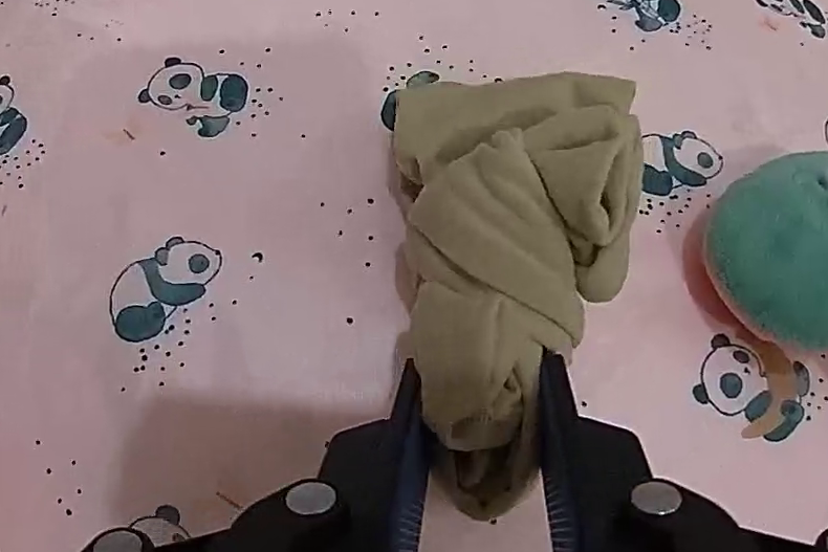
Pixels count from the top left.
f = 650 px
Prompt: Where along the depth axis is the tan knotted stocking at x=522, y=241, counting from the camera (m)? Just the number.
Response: 0.129

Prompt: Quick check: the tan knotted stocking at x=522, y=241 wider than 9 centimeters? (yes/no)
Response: no

